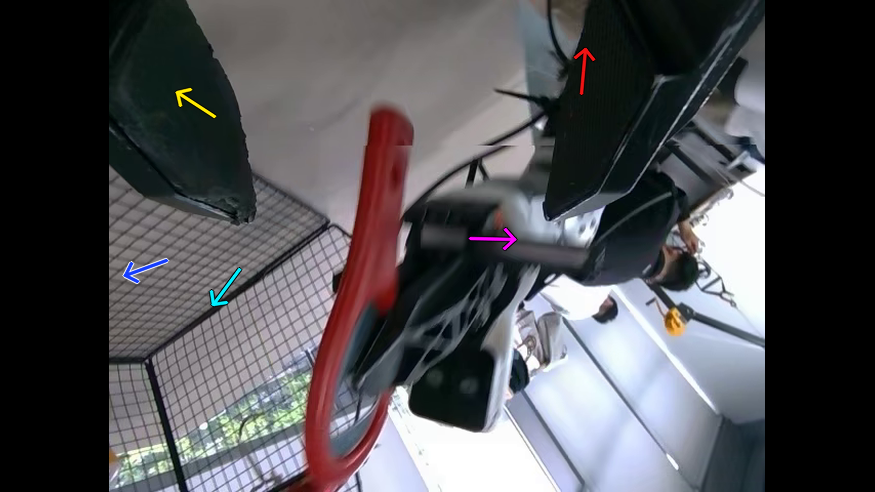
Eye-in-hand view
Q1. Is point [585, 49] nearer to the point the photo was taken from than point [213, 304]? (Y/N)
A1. Y

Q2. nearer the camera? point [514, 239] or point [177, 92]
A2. Point [177, 92] is nearer.

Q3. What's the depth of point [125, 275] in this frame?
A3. 30.6 cm or so.

